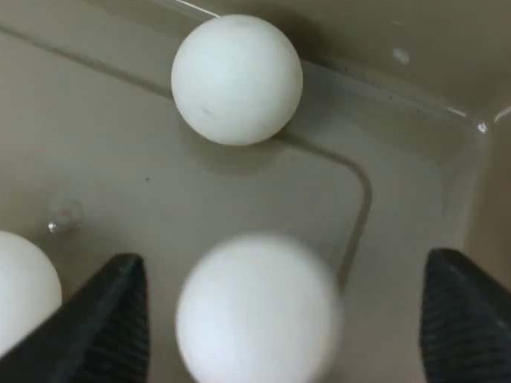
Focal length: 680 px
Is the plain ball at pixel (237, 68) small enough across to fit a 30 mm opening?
no
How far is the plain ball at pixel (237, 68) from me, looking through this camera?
~197 mm
